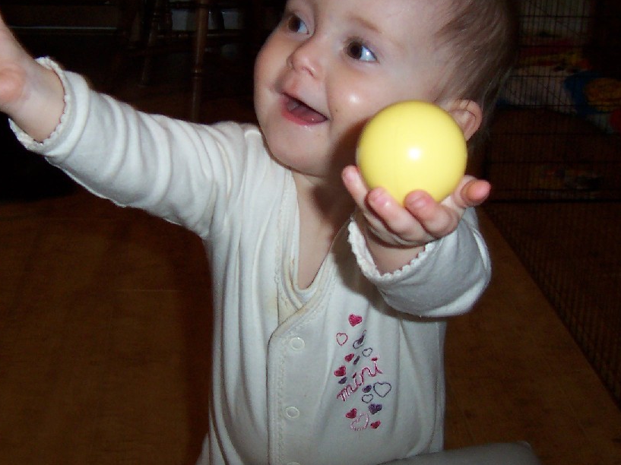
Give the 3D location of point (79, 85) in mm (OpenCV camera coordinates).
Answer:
(-200, -127, 754)

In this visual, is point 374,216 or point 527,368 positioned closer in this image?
point 374,216

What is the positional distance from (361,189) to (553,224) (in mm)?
1653

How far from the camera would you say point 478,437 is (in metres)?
1.46

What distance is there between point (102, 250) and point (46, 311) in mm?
263

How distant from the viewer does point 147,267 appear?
1888 millimetres

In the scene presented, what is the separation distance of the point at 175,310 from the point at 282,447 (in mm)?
848

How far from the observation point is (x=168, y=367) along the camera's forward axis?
1582mm

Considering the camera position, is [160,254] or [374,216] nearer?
[374,216]

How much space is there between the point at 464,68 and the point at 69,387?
971mm

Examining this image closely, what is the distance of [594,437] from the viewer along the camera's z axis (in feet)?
4.89

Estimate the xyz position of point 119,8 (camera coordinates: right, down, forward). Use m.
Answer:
(-0.75, -0.88, 3.42)

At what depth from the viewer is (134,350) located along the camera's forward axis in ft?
5.33

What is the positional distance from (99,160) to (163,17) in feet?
8.10

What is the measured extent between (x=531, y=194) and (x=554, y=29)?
1.20 m

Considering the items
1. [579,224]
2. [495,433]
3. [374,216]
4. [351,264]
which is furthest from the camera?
[579,224]

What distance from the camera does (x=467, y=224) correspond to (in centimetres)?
81

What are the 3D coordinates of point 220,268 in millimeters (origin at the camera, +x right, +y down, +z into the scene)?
(-97, 39, 960)

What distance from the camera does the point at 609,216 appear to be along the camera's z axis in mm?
2246

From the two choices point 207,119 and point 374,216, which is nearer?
point 374,216

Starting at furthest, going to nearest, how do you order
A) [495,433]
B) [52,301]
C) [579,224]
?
[579,224] > [52,301] > [495,433]

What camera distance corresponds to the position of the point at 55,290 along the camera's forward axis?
179cm

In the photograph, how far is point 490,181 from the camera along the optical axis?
94.9 inches
